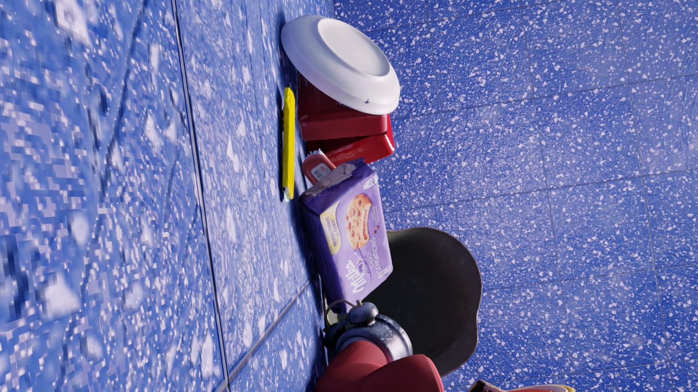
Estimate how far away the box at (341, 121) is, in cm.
74.7
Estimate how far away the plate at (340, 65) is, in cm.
65.9
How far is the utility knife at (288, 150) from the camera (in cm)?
52.8
